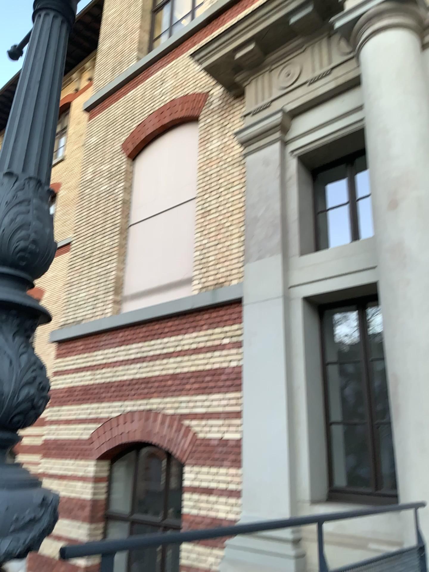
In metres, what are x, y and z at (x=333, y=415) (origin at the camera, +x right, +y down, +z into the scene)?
(1.18, 1.34, 4.72)

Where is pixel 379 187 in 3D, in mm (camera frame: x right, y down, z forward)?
(1312, -728, 3756)

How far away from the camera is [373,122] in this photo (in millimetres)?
4004

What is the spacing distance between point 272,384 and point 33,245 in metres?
3.94

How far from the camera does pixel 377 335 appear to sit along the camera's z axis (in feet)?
15.4

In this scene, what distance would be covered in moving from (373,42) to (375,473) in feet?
12.7

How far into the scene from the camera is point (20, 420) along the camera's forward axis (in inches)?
40.6

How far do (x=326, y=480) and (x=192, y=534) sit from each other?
11.8 feet

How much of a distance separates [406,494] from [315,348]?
2.01m

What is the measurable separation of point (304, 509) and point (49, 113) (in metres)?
4.08

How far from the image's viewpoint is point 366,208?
4.82 m

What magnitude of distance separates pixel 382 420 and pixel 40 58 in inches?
164

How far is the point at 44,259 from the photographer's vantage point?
122 cm

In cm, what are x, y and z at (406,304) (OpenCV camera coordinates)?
(134, 17, 330)

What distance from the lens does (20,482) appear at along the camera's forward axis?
94cm

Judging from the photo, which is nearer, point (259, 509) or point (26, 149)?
point (26, 149)

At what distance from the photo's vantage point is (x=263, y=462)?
4578 mm

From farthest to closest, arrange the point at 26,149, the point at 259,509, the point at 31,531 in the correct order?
the point at 259,509 → the point at 26,149 → the point at 31,531

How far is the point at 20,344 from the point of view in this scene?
105 centimetres

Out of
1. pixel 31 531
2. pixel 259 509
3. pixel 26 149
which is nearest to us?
pixel 31 531

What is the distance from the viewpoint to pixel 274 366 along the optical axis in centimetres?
485
